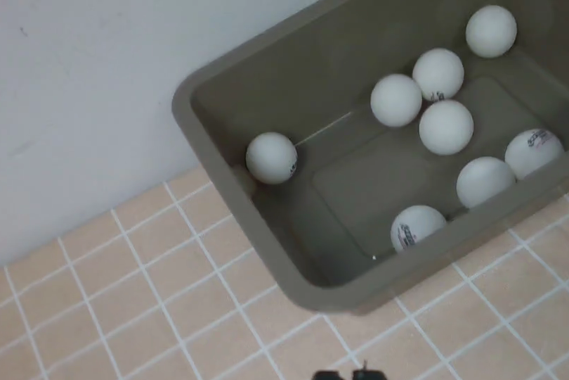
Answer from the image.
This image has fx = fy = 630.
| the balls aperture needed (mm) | 40 |
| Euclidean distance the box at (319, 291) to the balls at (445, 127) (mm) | 189 |
